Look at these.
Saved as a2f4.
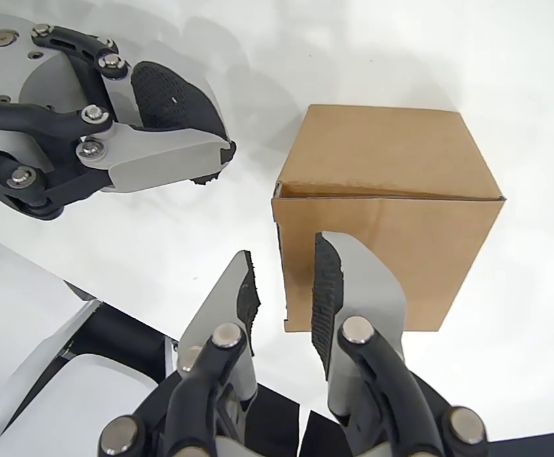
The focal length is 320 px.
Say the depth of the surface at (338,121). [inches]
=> 5.7 in
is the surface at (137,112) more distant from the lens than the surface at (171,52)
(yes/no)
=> no
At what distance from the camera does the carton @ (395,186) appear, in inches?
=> 4.2 in
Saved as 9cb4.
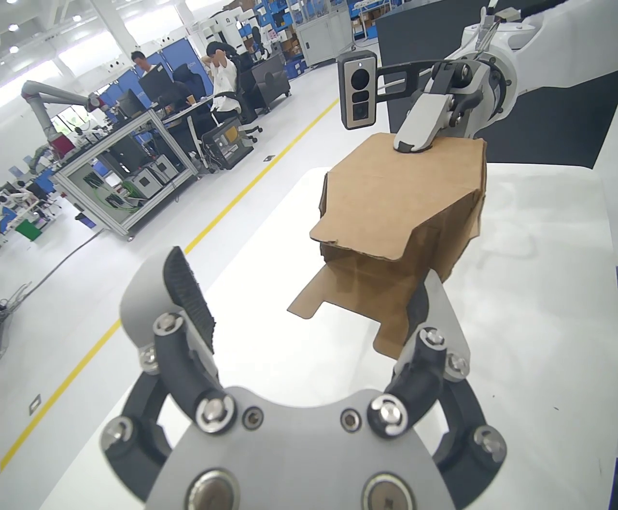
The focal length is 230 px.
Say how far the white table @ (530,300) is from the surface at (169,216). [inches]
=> 113.9 in
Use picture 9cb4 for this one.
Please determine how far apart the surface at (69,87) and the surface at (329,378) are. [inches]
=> 298.9 in
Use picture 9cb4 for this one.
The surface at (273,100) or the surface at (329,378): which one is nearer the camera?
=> the surface at (329,378)
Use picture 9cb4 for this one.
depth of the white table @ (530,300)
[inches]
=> 10.2 in
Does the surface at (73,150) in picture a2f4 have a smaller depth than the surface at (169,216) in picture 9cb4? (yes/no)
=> yes
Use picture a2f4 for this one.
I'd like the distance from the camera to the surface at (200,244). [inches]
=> 10.4 in
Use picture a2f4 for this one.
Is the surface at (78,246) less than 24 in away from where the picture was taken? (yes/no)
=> yes
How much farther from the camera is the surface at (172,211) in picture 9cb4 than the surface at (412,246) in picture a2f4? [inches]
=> 96.7 in
